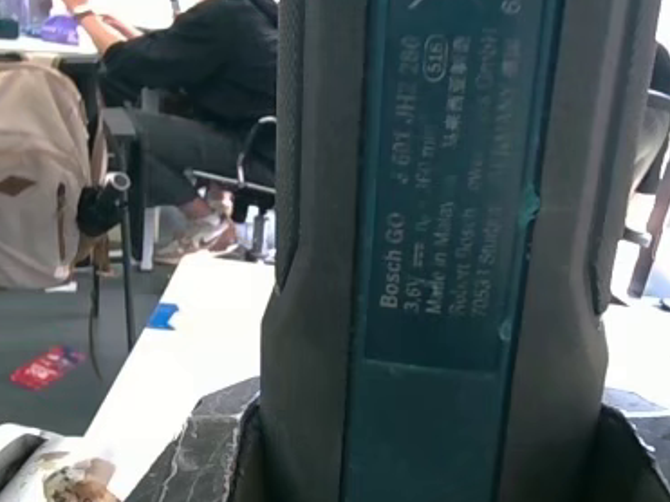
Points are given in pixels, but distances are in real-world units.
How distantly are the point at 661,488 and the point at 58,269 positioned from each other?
1.412 metres

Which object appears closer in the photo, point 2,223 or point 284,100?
point 284,100

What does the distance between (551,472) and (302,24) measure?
0.161 ft

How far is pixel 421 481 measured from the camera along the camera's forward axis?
67 mm

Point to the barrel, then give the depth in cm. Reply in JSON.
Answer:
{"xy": [457, 251], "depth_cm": 6.2}

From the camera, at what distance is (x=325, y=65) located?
6.3 centimetres

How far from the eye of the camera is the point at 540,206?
6.2 centimetres

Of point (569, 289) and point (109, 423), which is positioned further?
point (109, 423)

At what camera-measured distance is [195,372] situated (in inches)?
18.66

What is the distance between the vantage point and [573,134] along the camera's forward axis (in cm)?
6.1

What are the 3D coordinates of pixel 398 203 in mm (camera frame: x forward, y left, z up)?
(62, -6, 4)

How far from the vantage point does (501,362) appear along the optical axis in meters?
0.064

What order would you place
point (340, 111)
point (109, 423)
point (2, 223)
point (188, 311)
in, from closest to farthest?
point (340, 111), point (109, 423), point (188, 311), point (2, 223)

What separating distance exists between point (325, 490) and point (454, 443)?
0.014 m

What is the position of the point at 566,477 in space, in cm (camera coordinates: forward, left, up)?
(7.1, -2.4, -2.4)

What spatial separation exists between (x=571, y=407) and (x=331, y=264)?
2.8 centimetres

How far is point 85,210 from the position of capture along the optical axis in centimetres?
131.9

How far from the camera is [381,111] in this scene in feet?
0.202
